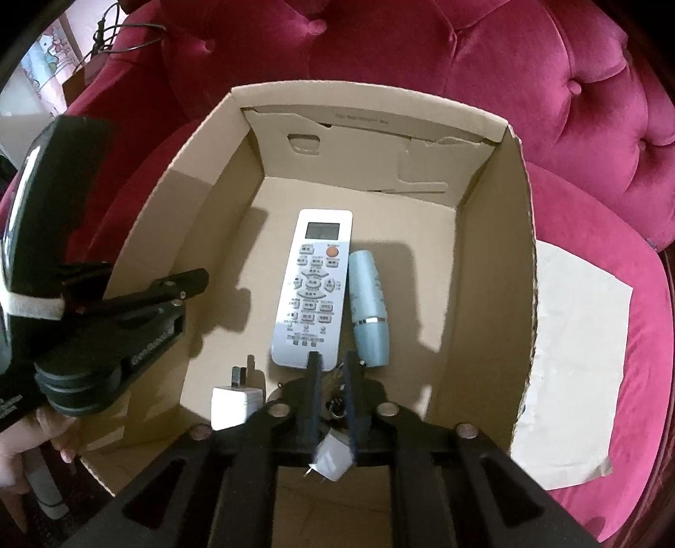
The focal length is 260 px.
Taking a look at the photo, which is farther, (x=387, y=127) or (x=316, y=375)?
(x=387, y=127)

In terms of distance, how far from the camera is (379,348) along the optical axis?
0.172 meters

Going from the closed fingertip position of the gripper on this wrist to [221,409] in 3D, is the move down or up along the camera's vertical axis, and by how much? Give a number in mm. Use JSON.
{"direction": "down", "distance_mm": 42}

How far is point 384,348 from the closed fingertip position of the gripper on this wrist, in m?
0.057

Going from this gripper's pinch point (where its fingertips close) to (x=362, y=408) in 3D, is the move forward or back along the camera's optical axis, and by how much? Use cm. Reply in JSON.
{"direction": "back", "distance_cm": 5.0}

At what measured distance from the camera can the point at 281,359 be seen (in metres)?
0.173

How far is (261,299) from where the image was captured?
8.40 inches

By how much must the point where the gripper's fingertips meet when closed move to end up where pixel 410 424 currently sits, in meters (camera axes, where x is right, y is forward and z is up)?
(0.022, -0.062, -0.003)

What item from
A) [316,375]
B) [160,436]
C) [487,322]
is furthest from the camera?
[160,436]

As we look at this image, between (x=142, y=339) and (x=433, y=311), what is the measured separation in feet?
0.645

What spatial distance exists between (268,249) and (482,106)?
1.063ft

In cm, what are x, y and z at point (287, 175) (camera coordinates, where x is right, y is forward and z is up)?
(-4.7, 24.8, 12.0)

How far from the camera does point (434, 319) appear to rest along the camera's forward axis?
19.7cm

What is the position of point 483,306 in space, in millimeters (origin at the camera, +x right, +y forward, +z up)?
(93, 141, -9)

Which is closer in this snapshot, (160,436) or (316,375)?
(316,375)

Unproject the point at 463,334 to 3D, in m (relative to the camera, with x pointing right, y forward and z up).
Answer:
(0.092, 0.166, -0.031)

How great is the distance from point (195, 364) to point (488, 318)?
227 mm

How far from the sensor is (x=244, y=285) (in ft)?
0.718

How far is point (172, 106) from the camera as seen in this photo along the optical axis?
0.321 metres

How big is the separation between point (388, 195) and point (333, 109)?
4.07 inches

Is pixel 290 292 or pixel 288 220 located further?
pixel 288 220

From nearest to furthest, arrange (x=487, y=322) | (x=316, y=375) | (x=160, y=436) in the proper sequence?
(x=316, y=375) < (x=487, y=322) < (x=160, y=436)

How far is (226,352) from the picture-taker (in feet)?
0.660

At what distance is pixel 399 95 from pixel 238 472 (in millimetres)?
206

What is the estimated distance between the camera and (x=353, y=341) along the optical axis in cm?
19.6

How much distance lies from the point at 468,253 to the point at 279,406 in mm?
182

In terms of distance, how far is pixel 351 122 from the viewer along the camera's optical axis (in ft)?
0.550
